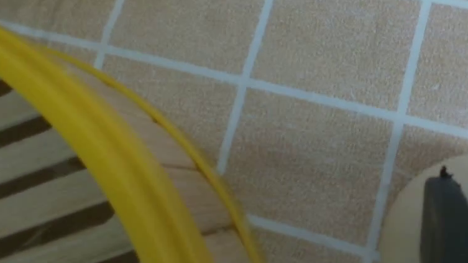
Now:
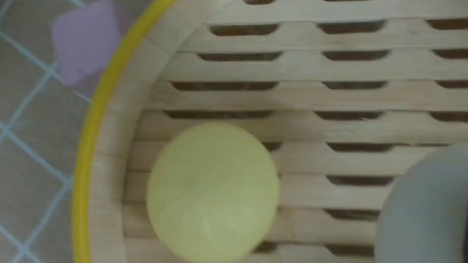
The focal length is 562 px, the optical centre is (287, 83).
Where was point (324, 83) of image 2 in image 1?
out of view
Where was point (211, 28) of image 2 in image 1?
out of view
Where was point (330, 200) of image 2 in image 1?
out of view
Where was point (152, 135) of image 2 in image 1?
out of view
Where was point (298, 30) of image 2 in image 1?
out of view
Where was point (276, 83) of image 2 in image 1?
out of view
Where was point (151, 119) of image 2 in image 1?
out of view
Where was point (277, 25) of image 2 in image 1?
out of view
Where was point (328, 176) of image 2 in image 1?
out of view
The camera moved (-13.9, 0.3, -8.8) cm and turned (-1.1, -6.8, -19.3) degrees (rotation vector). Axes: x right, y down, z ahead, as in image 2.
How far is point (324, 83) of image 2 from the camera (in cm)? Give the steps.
Match in image 1: out of view, so can't triangulate
Estimated depth ≈ 24.8 cm
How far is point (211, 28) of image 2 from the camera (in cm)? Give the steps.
Match in image 1: out of view, so can't triangulate
Estimated depth ≈ 26.2 cm
